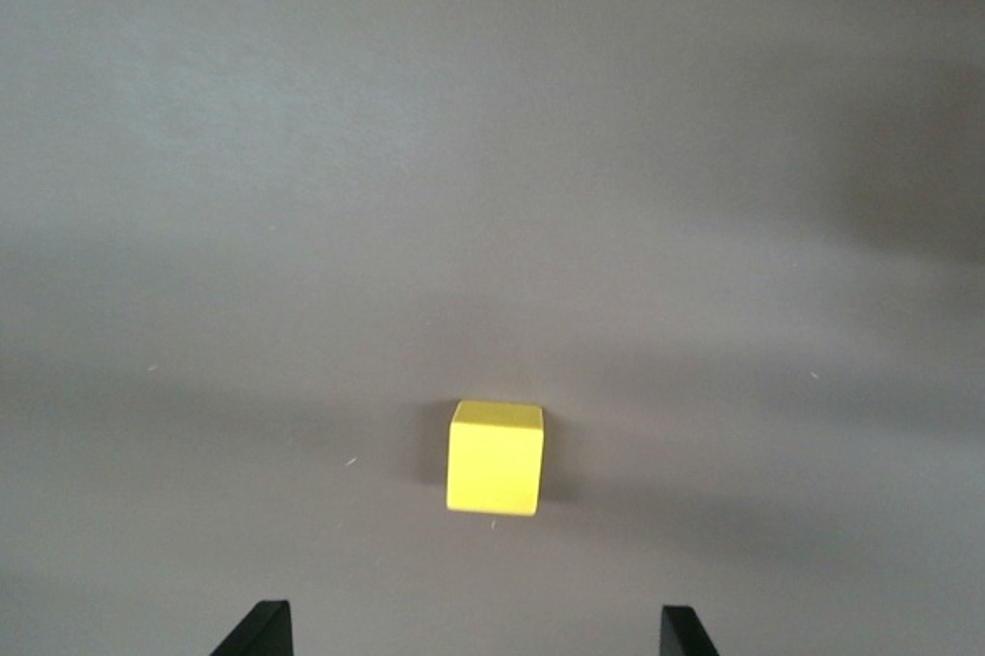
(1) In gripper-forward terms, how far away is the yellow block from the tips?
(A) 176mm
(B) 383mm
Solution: A
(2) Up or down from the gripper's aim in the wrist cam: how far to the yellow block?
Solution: 10mm up
